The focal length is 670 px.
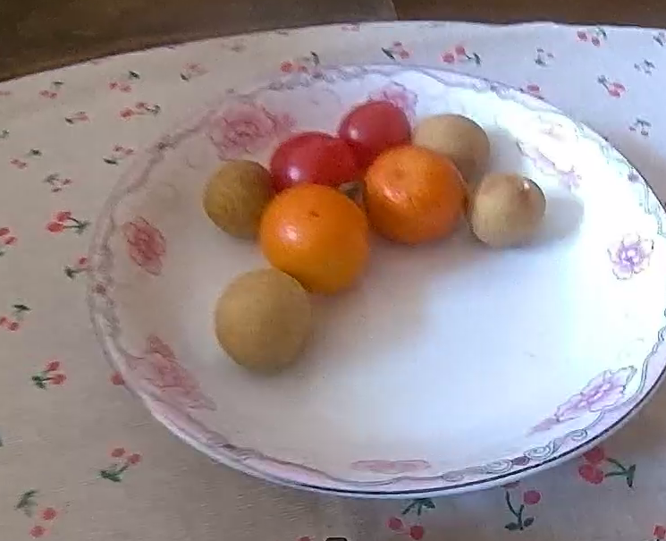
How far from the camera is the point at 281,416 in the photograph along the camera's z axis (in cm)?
18.5

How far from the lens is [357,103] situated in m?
0.271

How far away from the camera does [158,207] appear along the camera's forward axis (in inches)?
9.02

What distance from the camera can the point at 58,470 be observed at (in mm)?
186

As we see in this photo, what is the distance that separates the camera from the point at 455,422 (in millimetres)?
186

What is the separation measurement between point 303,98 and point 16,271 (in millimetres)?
131

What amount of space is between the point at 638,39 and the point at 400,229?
0.238 meters

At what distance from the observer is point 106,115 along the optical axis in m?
0.313

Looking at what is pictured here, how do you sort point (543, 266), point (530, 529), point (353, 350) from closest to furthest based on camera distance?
point (530, 529), point (353, 350), point (543, 266)

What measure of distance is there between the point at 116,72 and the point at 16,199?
98 mm

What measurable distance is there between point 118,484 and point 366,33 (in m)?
0.260

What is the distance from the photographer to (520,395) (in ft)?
0.625

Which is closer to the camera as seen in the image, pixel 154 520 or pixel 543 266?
pixel 154 520

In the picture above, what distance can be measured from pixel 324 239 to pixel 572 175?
0.102 meters

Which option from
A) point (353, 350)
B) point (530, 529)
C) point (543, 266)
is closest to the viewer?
point (530, 529)

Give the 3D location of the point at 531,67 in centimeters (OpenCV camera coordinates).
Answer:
(9.9, -11.0, 33.3)

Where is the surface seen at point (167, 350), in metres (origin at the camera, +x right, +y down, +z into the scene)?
(-0.049, 0.022, 0.192)

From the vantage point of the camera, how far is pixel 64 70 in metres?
0.343

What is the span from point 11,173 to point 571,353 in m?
0.254

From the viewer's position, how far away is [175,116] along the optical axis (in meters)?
0.309

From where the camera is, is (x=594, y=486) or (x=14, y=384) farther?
(x=14, y=384)

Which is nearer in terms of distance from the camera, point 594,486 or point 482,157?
point 594,486

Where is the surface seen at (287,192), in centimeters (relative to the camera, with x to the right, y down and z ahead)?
(-1.5, -2.5, 21.2)
